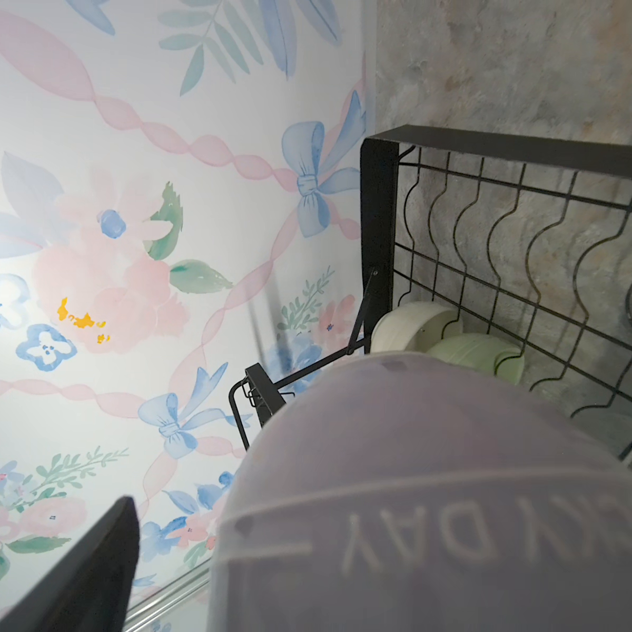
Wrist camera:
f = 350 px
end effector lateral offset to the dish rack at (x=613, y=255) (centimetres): 25.5 to the right
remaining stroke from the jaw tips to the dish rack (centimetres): 19.8
